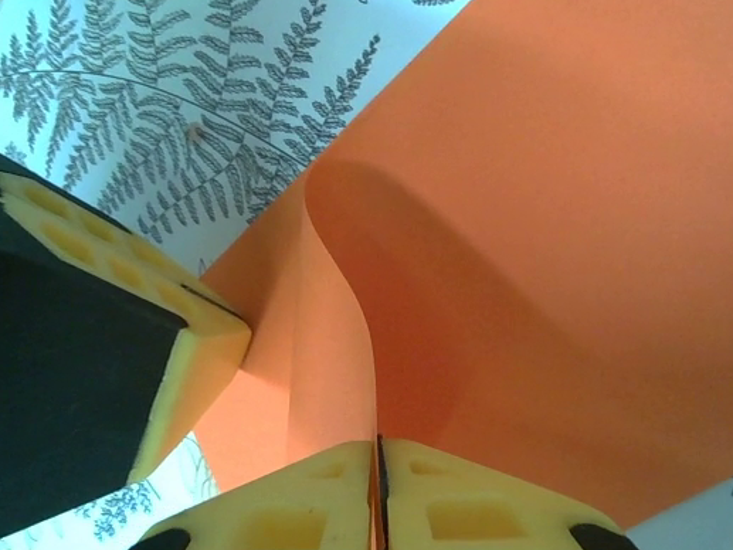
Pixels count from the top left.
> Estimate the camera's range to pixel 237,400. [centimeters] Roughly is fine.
14 cm
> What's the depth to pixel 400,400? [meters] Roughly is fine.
0.12 m
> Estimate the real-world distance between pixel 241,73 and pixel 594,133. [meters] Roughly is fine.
0.09 m
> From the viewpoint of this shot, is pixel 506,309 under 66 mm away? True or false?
false
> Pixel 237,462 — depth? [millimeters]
143 mm
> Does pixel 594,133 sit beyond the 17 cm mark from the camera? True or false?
false
